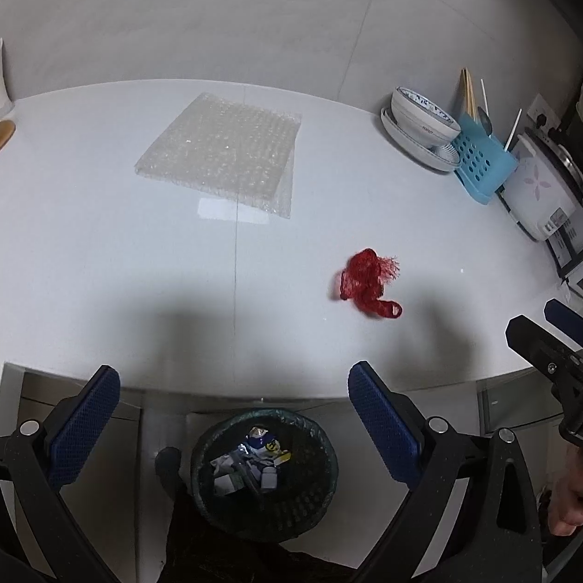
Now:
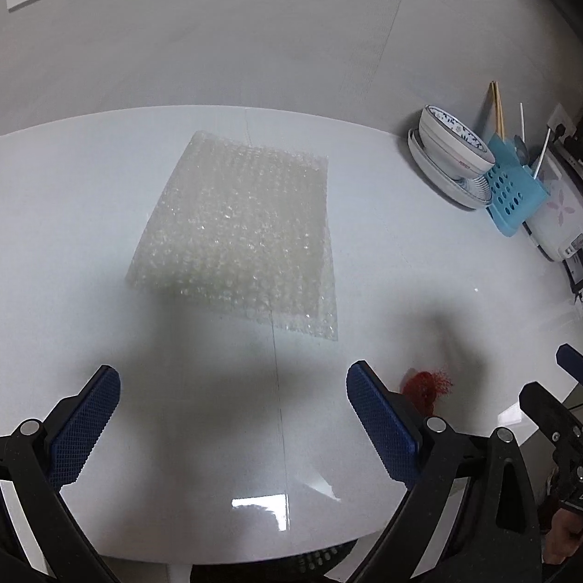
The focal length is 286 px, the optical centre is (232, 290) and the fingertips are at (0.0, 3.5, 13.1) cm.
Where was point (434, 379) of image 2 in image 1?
[380, 260]
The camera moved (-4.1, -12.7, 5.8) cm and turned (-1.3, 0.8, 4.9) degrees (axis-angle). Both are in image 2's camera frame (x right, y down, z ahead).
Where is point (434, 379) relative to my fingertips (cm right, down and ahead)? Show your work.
Match in image 1: (380, 260)
Lens distortion: too large to triangulate
Depth by eye ≈ 20.1 cm
Right of the camera ≈ 18.2 cm
Down from the camera ≈ 8.0 cm
Offset = (right, down, depth) − fingertips = (18.2, 8.0, 20.1) − (0.0, 3.5, 13.1) = (18.2, 4.5, 7.0) cm
If I closed now, would that point be between the fingertips? no
